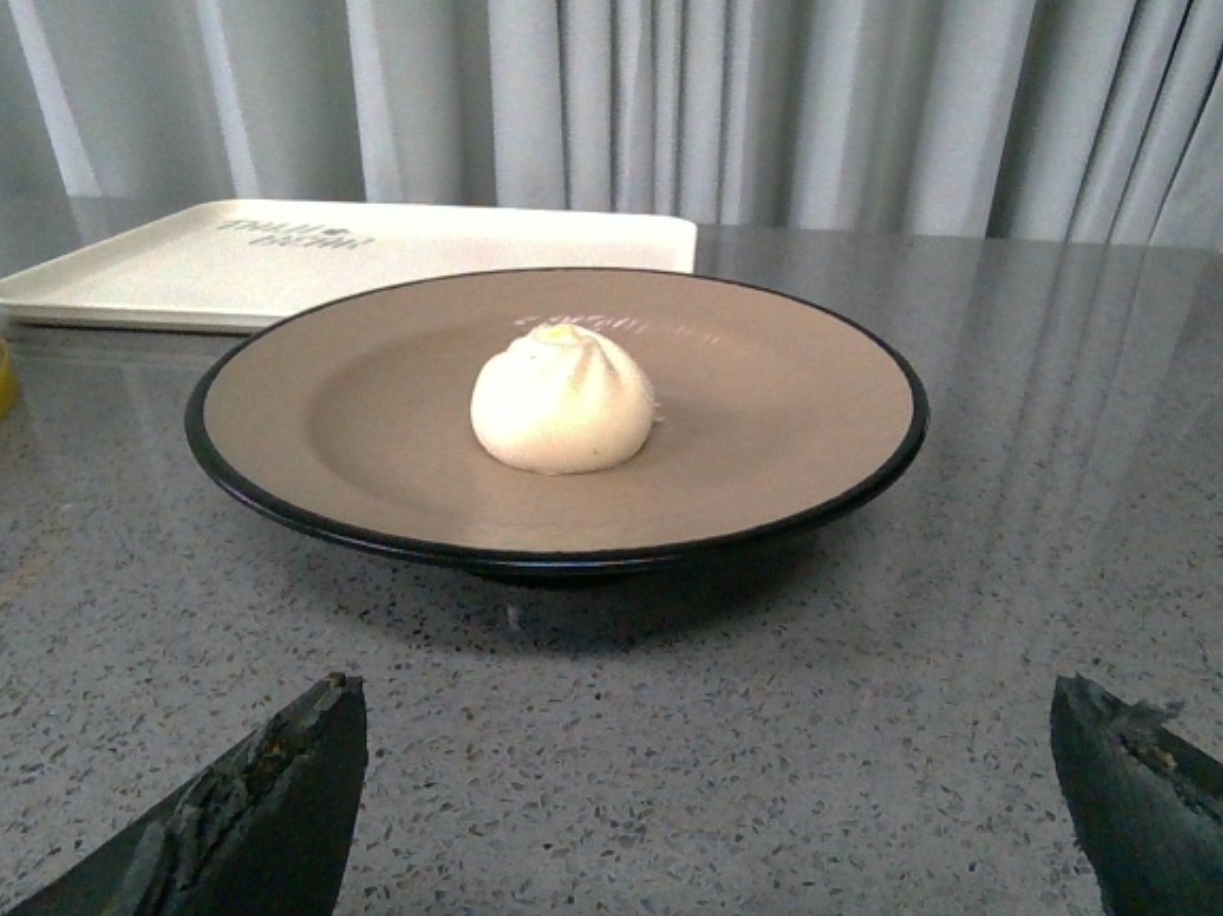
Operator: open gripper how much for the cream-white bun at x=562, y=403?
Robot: 5.7 cm.
